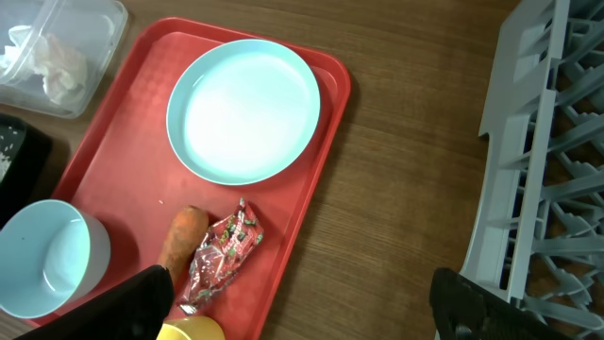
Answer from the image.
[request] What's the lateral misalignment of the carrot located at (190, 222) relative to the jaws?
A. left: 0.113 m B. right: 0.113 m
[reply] A.
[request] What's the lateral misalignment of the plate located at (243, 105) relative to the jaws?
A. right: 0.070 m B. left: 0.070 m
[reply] B.
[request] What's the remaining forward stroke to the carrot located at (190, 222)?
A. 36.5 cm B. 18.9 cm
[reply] B.
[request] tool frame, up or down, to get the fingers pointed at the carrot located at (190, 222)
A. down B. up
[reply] A.
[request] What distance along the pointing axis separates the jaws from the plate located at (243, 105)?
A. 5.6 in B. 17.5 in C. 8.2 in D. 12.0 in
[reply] D.
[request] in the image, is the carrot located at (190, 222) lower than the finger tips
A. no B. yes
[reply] A.
